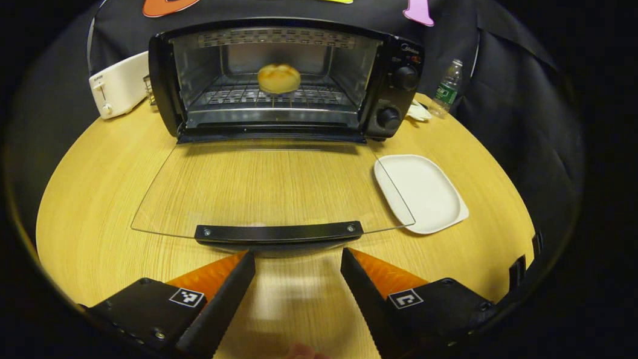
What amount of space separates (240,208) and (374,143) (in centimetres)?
23.4

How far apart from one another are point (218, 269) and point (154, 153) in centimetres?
25.6

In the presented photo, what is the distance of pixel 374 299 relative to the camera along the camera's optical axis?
8.1 centimetres

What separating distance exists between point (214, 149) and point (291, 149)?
0.115 meters

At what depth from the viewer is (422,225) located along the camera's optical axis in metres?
0.204

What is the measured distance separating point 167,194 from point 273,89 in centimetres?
22.0

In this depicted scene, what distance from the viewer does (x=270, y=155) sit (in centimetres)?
25.7

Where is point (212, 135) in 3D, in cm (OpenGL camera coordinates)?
(-14.8, 7.0, -23.3)

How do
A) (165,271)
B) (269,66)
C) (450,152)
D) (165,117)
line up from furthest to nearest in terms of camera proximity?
(450,152), (269,66), (165,117), (165,271)

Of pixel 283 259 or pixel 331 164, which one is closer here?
pixel 283 259

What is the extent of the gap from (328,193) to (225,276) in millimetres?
156

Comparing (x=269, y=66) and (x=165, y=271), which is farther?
(x=269, y=66)

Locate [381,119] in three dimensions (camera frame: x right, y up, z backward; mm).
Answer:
(88, 92, -245)

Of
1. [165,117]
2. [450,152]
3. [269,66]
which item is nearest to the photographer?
[165,117]

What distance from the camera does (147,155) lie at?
0.218 m

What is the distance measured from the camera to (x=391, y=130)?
26.6cm

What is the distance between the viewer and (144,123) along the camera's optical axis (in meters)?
0.268

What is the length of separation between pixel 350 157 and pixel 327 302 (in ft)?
0.700

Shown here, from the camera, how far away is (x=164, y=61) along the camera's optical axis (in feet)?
0.407

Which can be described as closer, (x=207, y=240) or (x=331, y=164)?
(x=207, y=240)

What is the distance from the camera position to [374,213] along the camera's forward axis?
215 millimetres

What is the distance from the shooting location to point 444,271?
167 millimetres

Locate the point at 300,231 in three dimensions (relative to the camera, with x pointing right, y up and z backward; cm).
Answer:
(-1.5, -5.0, -16.0)
